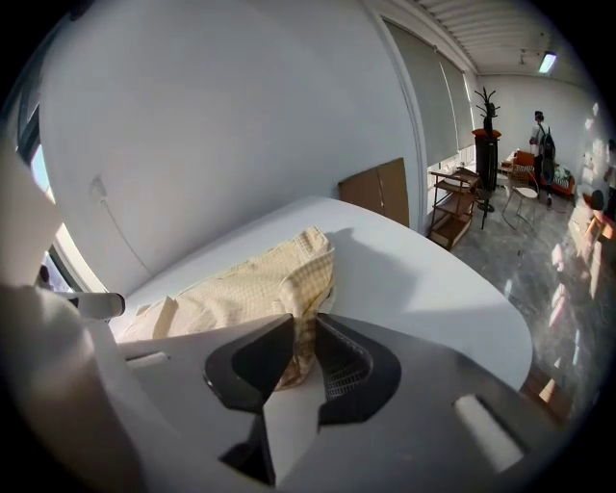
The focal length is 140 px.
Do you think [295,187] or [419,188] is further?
[419,188]

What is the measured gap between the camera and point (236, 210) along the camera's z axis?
1.923 feet

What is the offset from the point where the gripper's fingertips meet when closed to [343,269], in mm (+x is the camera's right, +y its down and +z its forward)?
(52, -22, 68)

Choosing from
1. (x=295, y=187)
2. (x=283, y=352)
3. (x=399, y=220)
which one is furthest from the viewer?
(x=399, y=220)

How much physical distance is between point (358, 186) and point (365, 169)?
0.13 m

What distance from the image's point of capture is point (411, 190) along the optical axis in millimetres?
1004

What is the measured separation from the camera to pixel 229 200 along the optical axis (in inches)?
22.08

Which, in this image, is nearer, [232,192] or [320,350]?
[320,350]

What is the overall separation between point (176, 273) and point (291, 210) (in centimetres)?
46.3

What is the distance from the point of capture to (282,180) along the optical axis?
61.8cm

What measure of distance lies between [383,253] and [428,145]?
1917 mm

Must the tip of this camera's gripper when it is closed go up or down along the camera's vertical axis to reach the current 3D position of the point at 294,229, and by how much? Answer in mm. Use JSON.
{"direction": "up", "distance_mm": 85}

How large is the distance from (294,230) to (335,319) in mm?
245

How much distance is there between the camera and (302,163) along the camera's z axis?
2.042ft

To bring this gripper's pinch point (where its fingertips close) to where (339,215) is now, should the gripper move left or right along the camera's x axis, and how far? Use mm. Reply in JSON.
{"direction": "right", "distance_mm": 76}

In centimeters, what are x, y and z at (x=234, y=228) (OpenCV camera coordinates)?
(-32.4, -6.8, 60.8)

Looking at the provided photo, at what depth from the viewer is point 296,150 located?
59.2 centimetres

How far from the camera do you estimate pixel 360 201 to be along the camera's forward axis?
79.0 cm

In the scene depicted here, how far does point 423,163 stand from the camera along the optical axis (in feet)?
3.02

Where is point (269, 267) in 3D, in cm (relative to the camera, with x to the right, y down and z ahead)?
(-5.1, 3.2, 19.4)

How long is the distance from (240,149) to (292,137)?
0.763ft

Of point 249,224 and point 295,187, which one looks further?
point 295,187

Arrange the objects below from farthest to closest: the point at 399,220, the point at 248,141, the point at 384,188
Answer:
the point at 399,220, the point at 384,188, the point at 248,141

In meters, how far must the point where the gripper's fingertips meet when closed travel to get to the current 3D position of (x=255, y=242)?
0.28

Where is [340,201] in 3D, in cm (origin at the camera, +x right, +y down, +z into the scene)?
(8.8, -11.1, 36.9)

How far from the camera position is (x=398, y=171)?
843 millimetres

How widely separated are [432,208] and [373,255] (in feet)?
5.48
